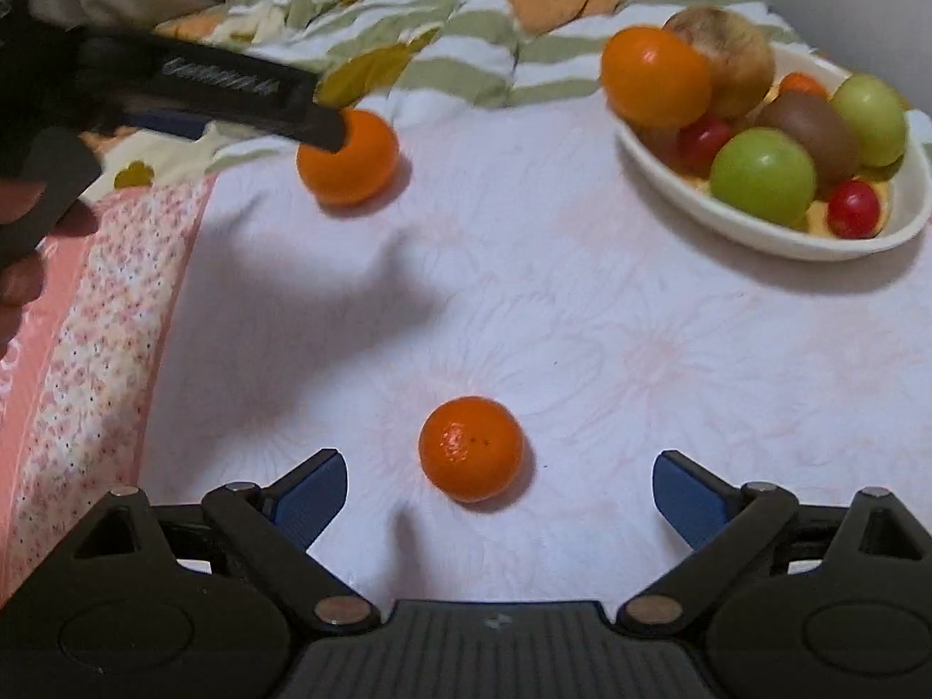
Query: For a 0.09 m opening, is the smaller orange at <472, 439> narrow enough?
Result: Yes
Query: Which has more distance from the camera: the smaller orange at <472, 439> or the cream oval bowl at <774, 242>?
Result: My answer is the cream oval bowl.
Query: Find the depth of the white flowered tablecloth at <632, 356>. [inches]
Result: About 8.6 in.
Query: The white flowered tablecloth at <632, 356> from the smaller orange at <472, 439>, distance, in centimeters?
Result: ~8.2 cm
